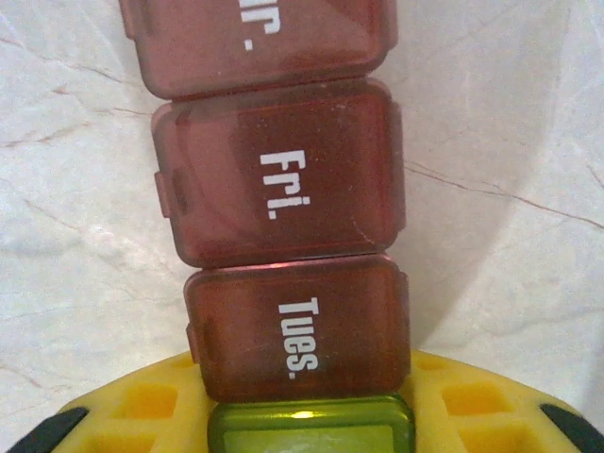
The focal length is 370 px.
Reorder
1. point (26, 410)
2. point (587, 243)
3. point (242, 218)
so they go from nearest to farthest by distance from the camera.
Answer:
1. point (242, 218)
2. point (587, 243)
3. point (26, 410)

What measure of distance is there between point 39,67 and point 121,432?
0.258 feet

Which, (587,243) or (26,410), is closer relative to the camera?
(587,243)

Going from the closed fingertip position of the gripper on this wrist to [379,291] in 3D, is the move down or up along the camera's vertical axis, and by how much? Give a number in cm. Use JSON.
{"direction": "up", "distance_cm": 2.4}

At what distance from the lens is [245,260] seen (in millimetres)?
65

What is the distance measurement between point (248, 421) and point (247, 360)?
12 millimetres

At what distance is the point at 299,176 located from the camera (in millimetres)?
61

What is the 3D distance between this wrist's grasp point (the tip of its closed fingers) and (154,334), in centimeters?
4.0

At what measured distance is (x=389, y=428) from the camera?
0.225 feet

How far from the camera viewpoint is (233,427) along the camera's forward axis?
7.0 centimetres

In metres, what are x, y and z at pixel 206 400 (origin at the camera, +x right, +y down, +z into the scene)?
(-0.019, 0.036, 0.077)

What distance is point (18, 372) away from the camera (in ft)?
0.341

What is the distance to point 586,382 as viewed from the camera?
0.301 ft

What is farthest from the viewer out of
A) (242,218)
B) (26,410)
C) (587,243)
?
(26,410)

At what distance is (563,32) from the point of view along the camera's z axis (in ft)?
0.240

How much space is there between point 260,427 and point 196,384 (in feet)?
0.049

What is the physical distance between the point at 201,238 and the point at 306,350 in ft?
0.091

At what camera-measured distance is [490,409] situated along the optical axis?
0.068 meters

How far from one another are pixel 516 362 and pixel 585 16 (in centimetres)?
7.8

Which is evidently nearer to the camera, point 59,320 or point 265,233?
point 265,233

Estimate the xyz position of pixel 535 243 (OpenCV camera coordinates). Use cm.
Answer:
(5.4, 0.4, 8.4)

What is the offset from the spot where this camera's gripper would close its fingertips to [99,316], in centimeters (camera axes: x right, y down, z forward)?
(-5.4, -1.2, 0.5)

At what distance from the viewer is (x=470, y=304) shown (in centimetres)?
8.9

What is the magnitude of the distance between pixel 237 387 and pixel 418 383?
0.035 m

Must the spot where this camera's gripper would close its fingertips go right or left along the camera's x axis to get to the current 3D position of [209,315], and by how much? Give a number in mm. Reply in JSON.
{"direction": "left", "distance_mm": 18}

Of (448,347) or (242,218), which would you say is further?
(448,347)

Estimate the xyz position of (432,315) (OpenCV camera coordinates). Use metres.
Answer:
(0.033, 0.022, 0.091)
